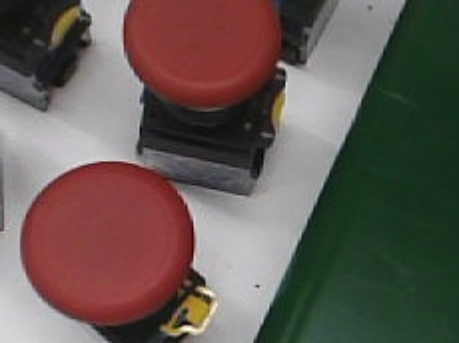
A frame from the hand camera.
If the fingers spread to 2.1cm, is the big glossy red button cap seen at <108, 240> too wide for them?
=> yes
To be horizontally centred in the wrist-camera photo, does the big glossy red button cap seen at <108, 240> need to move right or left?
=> right
